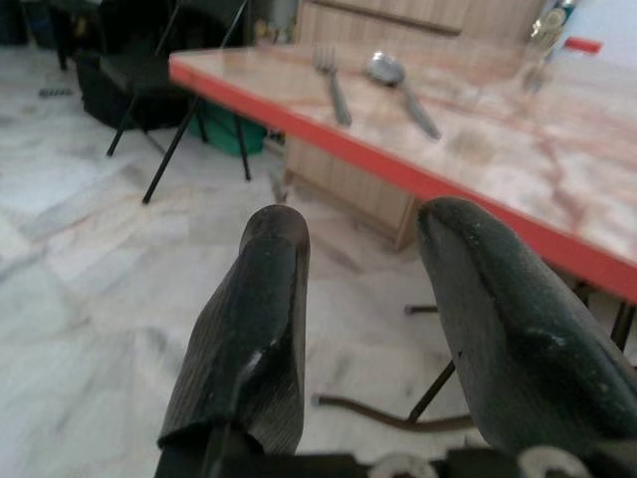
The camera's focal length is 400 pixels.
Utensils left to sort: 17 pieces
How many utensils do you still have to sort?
17 pieces
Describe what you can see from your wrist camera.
My two dark gripper fingers point toward a red-edged table with a fork and a spoon lying on it. Below is a pale floor, with a dark folding chair in the background and a wooden cabinet behind the table. Some other items near the far side of the table are blurry.
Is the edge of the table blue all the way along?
No, the edge of the table is red.
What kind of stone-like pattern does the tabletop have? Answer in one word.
Marbled
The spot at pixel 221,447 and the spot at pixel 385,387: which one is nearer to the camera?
the spot at pixel 221,447
